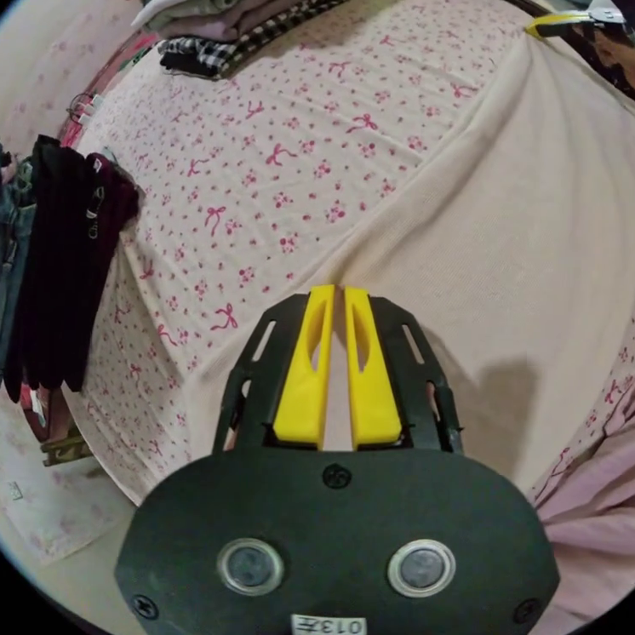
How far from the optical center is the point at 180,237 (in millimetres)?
250

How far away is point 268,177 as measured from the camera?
21.9cm

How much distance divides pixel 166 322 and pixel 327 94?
0.325m

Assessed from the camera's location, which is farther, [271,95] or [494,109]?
[271,95]

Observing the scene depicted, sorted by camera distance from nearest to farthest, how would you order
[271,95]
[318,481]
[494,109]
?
[318,481] < [494,109] < [271,95]

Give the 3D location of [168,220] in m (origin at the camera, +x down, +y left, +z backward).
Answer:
(-0.116, 0.192, -0.257)

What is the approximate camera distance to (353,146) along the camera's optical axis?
0.640 ft

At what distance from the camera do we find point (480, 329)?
16.8 centimetres

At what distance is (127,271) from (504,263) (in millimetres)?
448

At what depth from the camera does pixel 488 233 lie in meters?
0.164

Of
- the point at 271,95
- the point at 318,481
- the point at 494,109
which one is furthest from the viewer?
the point at 271,95

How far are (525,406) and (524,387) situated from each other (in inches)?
0.73

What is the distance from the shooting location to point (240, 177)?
0.747ft

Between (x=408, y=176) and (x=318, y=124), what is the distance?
0.115 meters

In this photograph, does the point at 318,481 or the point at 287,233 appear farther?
the point at 287,233

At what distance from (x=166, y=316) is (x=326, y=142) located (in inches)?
10.39

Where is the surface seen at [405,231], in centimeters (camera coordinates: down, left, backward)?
(-7.1, -7.2, -18.0)

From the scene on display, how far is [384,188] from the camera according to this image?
0.621 feet

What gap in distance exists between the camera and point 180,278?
250mm

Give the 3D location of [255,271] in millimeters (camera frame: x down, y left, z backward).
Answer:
(-43, 60, -224)

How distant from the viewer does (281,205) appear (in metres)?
0.216

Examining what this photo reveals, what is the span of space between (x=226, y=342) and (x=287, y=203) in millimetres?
149
